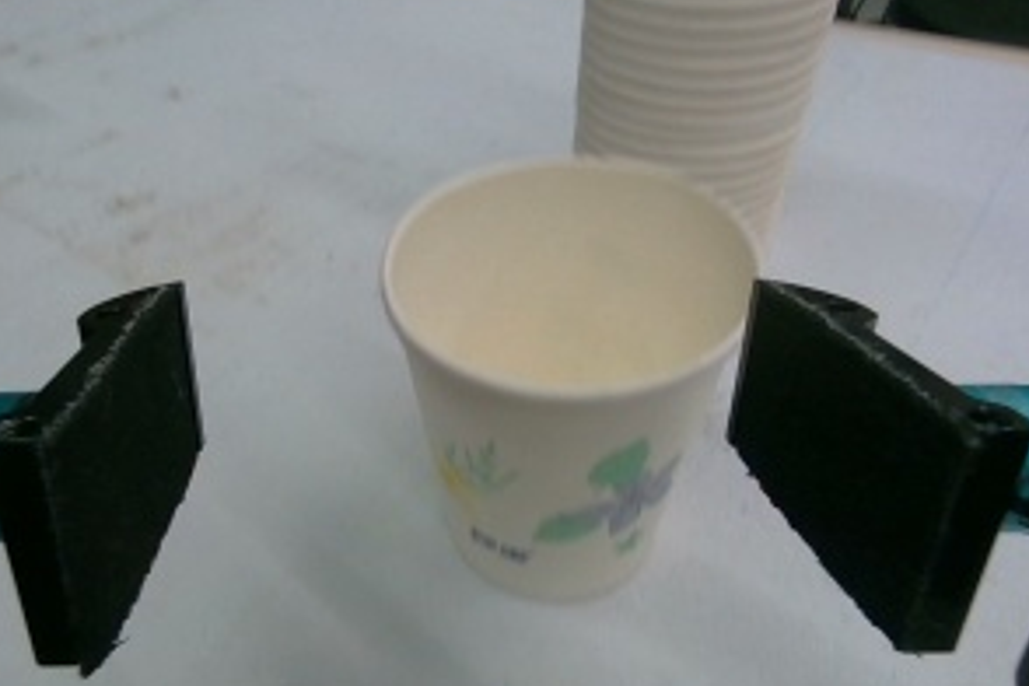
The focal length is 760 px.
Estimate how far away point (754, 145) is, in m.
0.226
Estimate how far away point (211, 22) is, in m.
0.496
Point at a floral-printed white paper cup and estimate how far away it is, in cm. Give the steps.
Pixel: (572, 264)
Endpoints: (457, 544), (619, 161)
Span in pixels = sqrt((619 - 457)^2 + (544 - 161)^2) = 416 px
True span: about 9.4 cm
Depth = focal length * true span / span in pixels = 760 * 9.4 / 416 = 17.2 cm
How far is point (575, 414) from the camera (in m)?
0.123
